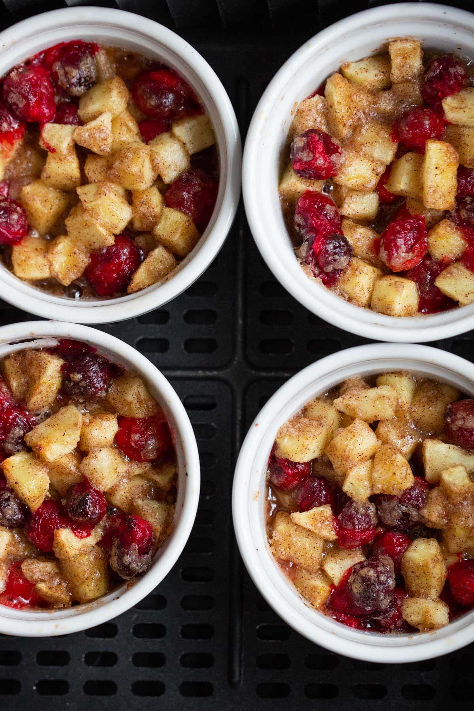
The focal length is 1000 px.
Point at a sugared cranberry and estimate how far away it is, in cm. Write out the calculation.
Position in the image: (163, 95)
Opposite edges: (133, 83), (201, 110)
Size in pixels = sqrt((201 - 133)^2 + (110 - 83)^2) = 73 px
True size ≈ 2.1 cm
Depth = focal length * true size / size in pixels = 1000 * 2.1 / 73 = 28.8 cm
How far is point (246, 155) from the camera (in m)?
0.269
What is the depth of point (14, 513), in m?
0.283
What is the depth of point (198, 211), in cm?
29.0
